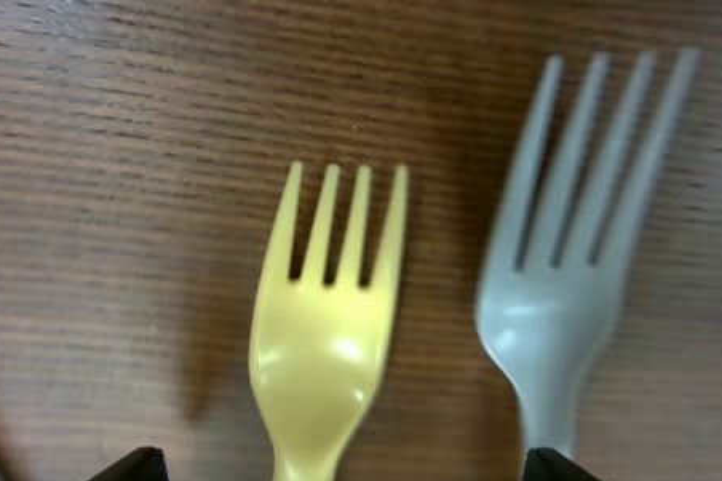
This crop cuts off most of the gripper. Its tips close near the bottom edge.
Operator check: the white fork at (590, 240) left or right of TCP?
right
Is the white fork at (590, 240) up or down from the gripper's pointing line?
up
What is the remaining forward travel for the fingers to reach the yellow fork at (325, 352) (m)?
0.009 meters
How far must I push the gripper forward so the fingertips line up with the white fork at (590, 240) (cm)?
1.9 centimeters
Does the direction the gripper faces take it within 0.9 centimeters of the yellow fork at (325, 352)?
no
